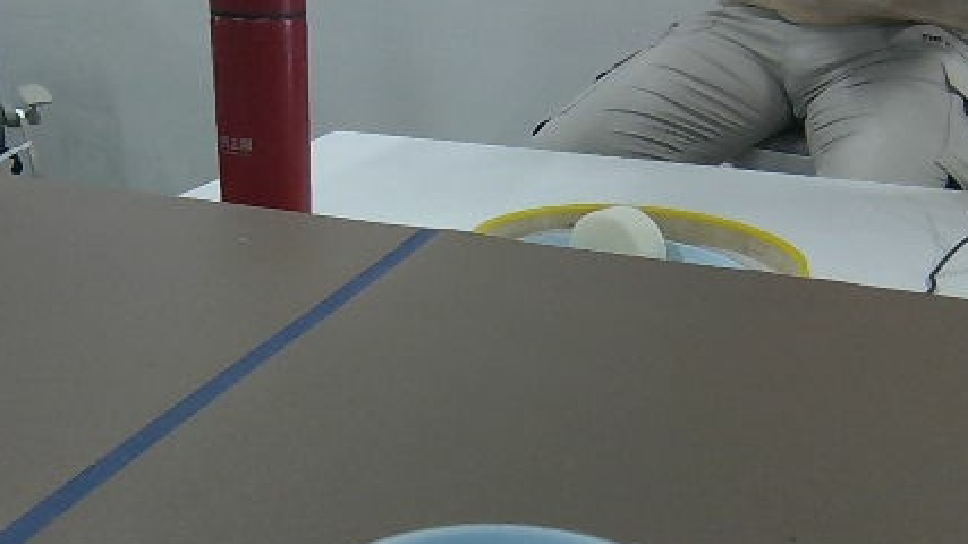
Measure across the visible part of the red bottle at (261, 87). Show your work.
True span ≈ 6.2 cm
Edge pixels: (214, 89), (307, 87)
Span in the image = sqrt((307 - 214)^2 + (89 - 87)^2) = 93 px
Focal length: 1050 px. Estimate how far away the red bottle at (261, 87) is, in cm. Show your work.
Depth = focal length * true span / span in the image = 1050 * 6.2 / 93 = 70.0 cm
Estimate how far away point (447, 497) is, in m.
0.326
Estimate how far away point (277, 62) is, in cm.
69.2
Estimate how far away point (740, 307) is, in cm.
47.2
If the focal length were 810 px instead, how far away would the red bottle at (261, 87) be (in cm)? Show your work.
Depth = focal length * true span / span in the image = 810 * 6.2 / 93 = 54.0 cm
